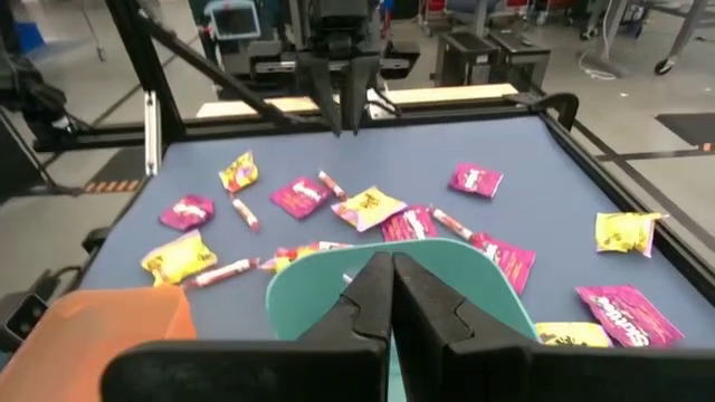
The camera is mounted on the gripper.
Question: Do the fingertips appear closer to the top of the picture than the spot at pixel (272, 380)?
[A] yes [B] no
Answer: A

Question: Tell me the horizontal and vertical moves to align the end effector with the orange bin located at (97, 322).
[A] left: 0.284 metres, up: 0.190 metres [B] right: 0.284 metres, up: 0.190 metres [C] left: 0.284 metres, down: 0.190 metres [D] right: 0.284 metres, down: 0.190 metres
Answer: C

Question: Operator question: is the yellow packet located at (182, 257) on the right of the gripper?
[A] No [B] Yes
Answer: A

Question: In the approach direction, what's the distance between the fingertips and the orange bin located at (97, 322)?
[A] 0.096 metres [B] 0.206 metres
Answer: B

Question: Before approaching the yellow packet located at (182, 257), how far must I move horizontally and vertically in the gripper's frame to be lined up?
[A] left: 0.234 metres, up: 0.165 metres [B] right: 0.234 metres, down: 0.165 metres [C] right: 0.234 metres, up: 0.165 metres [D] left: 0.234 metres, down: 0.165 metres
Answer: D

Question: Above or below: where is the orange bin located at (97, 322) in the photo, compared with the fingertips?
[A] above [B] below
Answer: B

